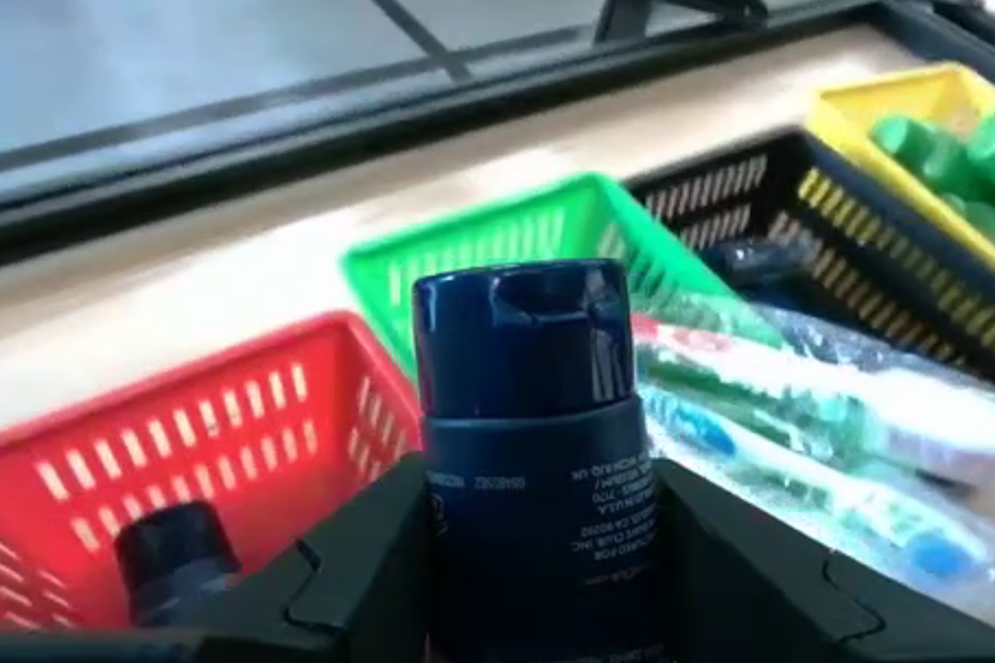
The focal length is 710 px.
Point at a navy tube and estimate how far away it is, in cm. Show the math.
Location: (525, 528)
Endpoints: (432, 519), (657, 511)
Span in pixels = √((657 − 432)² + (519 − 511)²) = 225 px
Real span ≈ 2.9 cm
Distance = focal length × real span / span in pixels = 710 × 2.9 / 225 = 9.2 cm
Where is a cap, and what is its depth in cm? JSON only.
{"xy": [519, 342], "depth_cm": 8.5}
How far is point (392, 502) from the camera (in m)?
0.088
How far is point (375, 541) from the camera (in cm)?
7.6
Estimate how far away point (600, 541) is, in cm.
8.7
